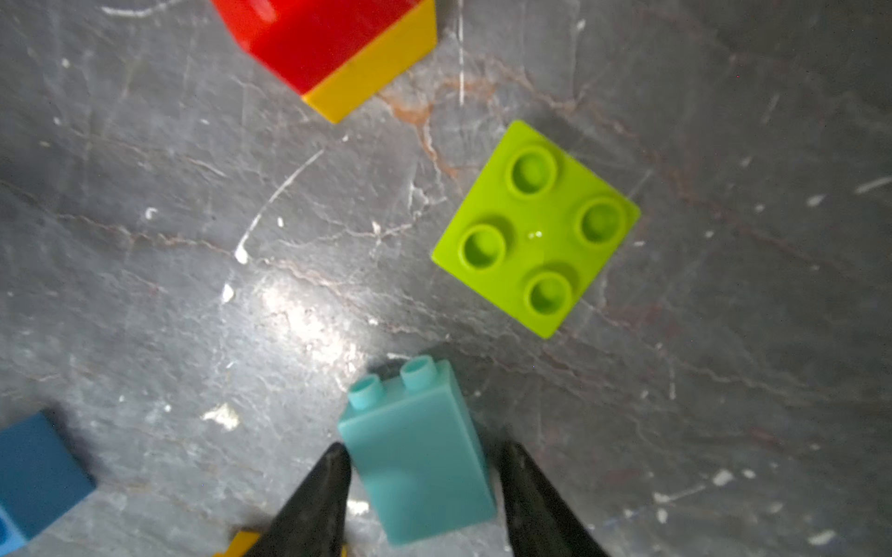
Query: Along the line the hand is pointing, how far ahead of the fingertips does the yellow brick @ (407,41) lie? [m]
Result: 0.019
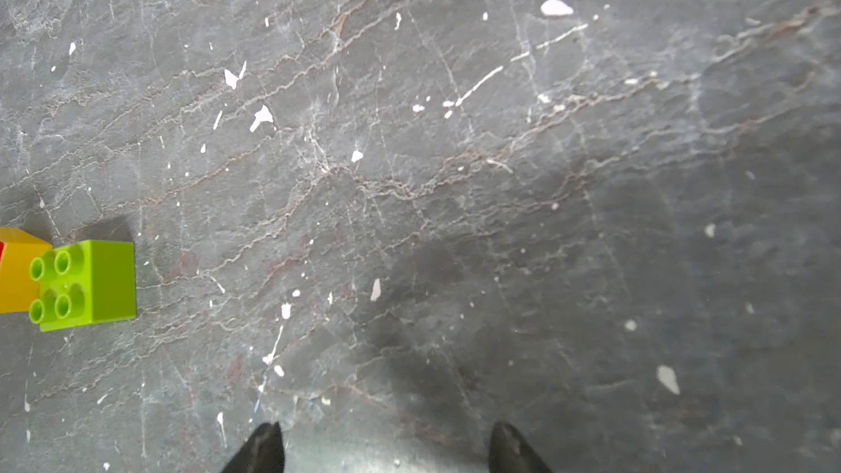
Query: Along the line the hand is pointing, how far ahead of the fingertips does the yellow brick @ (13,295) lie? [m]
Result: 0.083
